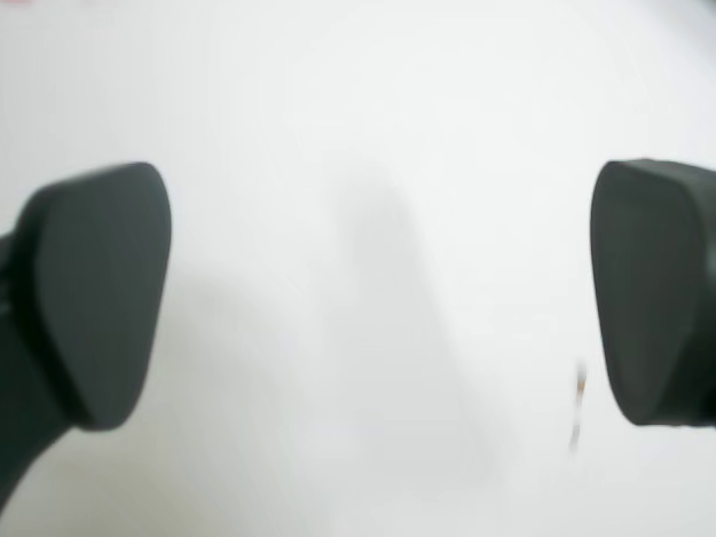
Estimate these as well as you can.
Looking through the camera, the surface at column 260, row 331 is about 10.2 inches away.
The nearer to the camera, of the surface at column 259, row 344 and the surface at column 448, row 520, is the surface at column 448, row 520.
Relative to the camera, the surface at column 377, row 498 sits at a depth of 8.7 inches.
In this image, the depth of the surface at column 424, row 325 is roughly 9.4 inches.
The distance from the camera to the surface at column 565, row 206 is 9.5 inches.
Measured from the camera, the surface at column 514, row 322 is 9.0 inches away.
